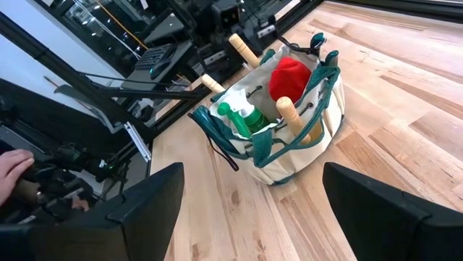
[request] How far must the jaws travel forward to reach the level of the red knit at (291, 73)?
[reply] Roughly 21.2 cm.
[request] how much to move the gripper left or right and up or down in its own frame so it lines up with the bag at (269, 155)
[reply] 3.1 cm to the right / 7.8 cm down.
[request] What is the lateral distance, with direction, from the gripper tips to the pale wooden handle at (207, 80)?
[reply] 6.3 cm to the left.
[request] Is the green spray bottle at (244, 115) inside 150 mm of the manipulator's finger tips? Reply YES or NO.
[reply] NO.
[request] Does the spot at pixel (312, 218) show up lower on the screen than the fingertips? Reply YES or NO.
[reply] YES.
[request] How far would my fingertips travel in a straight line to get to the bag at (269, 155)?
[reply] Roughly 19.2 cm.
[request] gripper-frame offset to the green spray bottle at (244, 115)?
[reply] 0.2 cm to the right / 4.9 cm down / 24.8 cm forward.
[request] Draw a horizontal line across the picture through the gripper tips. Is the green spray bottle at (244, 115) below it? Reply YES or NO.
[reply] NO.
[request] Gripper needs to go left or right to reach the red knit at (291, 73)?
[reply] Right.
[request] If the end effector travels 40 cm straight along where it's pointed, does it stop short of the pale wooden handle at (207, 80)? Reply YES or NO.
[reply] NO.
